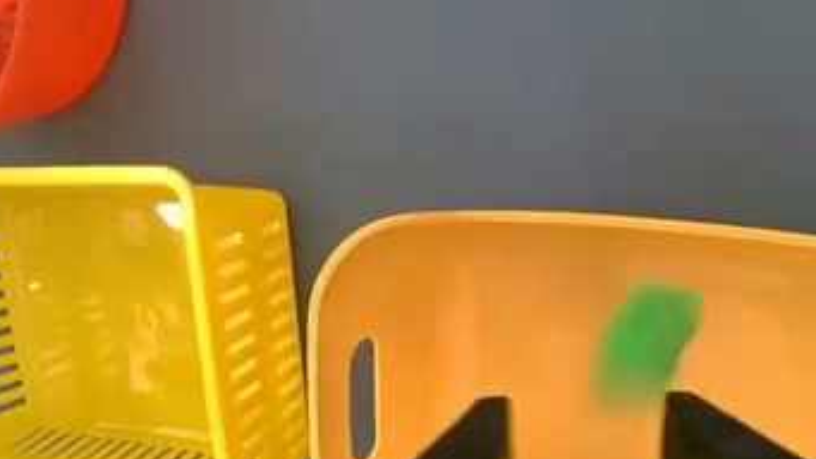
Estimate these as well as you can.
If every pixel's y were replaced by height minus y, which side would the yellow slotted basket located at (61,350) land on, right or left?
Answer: left
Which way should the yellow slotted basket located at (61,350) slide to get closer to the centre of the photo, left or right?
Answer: right
